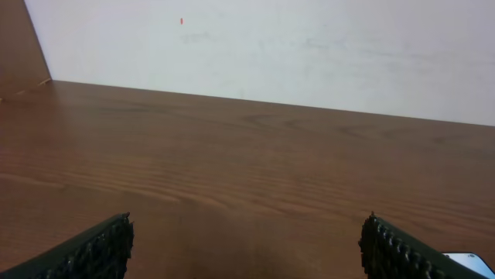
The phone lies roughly 308 mm from the fingertips.
